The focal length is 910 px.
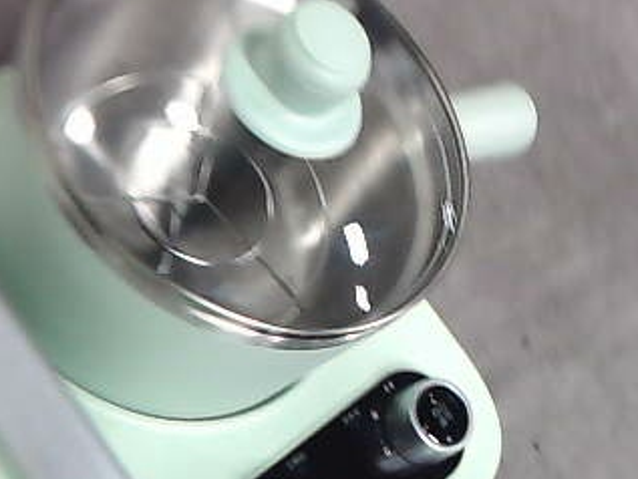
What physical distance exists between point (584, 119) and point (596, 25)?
0.101m

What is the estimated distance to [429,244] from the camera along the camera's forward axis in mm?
324

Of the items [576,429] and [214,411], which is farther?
[576,429]

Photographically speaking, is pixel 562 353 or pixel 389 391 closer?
pixel 389 391

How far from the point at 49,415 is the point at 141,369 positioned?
0.194 feet

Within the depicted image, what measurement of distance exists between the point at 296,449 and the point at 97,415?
0.079 m

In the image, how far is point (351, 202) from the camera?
1.088 ft

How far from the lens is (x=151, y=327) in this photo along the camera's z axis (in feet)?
0.908

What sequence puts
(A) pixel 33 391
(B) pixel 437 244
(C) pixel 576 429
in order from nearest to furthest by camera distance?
1. (A) pixel 33 391
2. (B) pixel 437 244
3. (C) pixel 576 429

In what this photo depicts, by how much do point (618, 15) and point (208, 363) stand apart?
0.555 metres

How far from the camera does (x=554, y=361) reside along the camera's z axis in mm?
528

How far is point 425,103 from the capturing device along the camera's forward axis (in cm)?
34.9

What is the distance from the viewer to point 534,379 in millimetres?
514

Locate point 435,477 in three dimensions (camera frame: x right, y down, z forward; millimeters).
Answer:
(50, 101, 380)

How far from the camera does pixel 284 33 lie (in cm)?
27.2

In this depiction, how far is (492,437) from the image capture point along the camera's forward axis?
1.334ft

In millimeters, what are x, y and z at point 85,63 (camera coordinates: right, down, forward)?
(-78, -58, 310)

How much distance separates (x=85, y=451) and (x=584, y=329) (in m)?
0.380

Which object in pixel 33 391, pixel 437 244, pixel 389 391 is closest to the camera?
pixel 33 391

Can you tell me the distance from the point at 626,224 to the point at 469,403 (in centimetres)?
26.4

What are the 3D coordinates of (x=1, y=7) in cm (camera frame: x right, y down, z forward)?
(-15.4, -11.1, 45.4)

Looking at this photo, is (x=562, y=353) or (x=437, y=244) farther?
(x=562, y=353)

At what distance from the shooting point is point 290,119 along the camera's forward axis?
279mm
